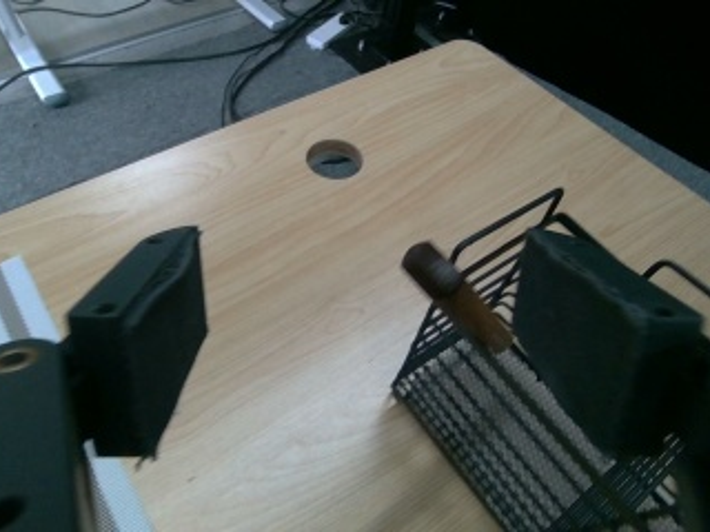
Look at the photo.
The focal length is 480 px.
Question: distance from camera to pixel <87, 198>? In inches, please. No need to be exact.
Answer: Approximately 14 inches

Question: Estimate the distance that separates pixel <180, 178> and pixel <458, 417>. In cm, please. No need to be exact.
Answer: Approximately 28 centimeters

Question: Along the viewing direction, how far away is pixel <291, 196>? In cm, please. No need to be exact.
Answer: Approximately 39 centimeters

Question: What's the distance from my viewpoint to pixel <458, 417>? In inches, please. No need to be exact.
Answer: Approximately 11 inches

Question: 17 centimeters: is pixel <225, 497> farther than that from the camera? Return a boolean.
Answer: True

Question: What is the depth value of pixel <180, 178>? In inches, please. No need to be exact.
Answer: Approximately 15 inches

